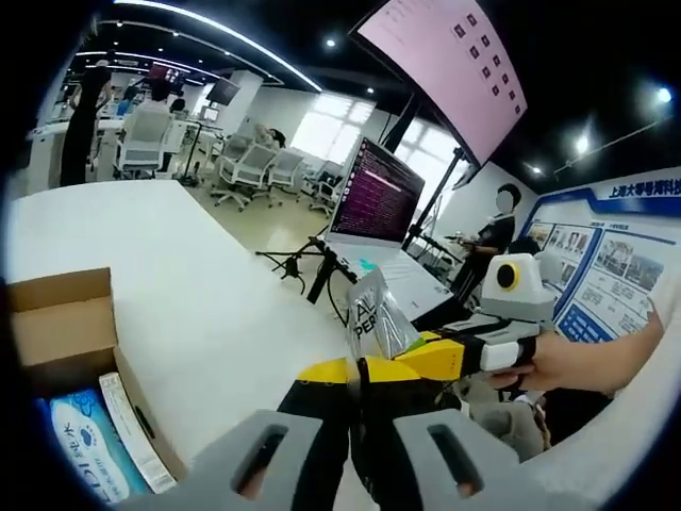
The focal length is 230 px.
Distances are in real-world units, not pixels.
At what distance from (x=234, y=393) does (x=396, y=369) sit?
236mm

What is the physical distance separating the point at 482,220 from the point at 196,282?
14.527 ft

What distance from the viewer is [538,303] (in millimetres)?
146

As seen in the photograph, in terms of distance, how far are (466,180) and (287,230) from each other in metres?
2.223

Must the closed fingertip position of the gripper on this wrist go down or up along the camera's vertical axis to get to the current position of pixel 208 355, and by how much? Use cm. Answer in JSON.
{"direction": "down", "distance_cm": 7.8}

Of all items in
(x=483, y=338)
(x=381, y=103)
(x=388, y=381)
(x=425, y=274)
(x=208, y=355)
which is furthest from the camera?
(x=381, y=103)

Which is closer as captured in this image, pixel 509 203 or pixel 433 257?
pixel 433 257

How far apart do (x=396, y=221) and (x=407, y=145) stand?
13.696 feet

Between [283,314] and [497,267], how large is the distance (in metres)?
0.350

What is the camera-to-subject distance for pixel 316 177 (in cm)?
416.1

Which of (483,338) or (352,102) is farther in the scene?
(352,102)

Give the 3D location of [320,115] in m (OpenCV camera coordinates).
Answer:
(-0.770, -3.315, 4.389)

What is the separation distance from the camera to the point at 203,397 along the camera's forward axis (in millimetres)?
181

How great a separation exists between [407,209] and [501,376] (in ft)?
1.868

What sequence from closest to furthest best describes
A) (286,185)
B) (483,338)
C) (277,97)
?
(483,338), (286,185), (277,97)

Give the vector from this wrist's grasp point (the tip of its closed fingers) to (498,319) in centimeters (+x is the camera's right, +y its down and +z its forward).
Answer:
(14.5, 1.0, 5.8)

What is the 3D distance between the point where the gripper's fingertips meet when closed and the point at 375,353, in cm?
2.6

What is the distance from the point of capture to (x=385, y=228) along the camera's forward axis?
62.2cm

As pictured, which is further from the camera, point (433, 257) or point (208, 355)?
point (433, 257)

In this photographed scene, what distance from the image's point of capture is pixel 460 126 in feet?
1.596

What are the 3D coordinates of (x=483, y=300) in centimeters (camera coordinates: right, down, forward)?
(13.8, 4.4, 20.8)

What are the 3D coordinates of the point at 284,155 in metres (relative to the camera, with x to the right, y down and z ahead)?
(-0.960, -1.423, 2.767)

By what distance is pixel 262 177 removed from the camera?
262.1 cm

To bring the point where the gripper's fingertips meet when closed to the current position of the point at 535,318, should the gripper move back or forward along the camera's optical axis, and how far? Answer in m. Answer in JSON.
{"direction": "forward", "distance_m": 0.024}

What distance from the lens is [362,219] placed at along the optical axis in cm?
52.8

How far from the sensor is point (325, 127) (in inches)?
174.15

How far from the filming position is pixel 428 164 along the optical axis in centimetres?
399.5
